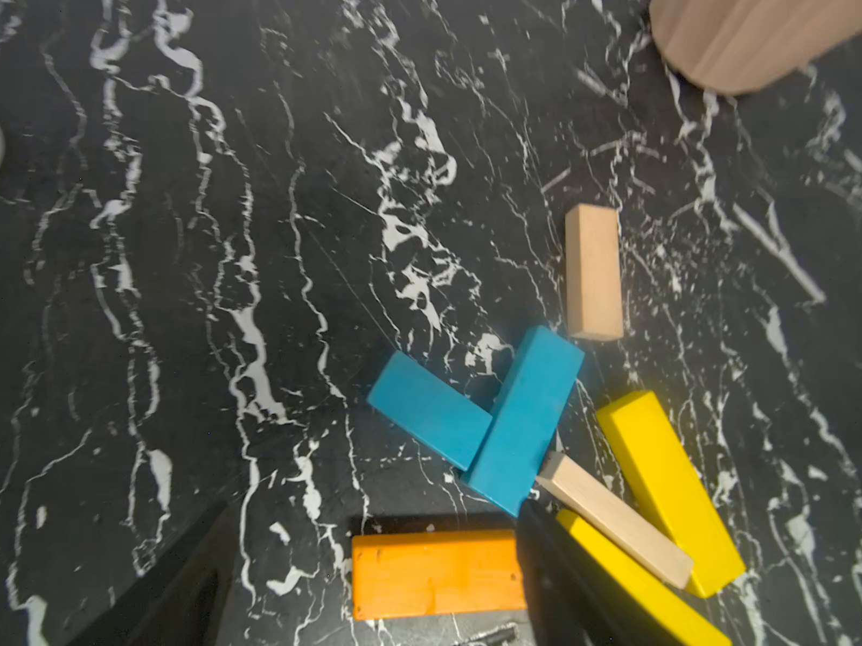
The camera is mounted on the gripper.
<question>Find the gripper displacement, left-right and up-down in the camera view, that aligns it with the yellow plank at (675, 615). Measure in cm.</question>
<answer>14.2 cm to the right and 11.1 cm down should do it.</answer>
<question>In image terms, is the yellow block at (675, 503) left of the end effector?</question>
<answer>no</answer>
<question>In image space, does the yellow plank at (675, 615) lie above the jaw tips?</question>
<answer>No.</answer>
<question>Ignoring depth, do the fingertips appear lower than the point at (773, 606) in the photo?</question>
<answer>No.</answer>
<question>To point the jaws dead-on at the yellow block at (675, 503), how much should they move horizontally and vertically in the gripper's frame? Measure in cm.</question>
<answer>To center the yellow block at (675, 503) on the tool axis, the gripper moves 15.2 cm to the right and 7.7 cm down.</answer>
